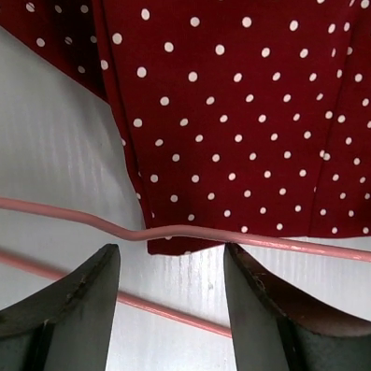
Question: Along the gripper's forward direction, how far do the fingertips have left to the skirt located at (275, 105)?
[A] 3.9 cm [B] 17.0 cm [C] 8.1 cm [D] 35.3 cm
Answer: [A] 3.9 cm

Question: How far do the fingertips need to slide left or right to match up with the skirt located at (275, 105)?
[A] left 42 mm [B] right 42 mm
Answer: [B] right 42 mm

